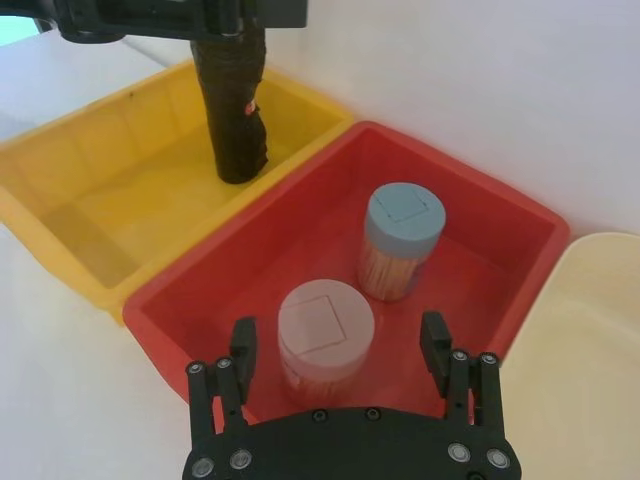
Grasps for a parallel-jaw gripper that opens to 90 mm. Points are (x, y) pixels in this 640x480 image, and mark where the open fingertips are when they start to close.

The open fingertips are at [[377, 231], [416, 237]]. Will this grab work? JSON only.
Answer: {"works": false, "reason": "too_narrow"}

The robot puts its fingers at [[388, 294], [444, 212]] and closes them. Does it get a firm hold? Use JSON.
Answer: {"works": true}

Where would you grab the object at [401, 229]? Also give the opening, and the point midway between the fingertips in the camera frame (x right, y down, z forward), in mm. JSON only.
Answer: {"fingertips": [[348, 223], [447, 255]], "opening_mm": 71, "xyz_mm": [53, 0, 274]}

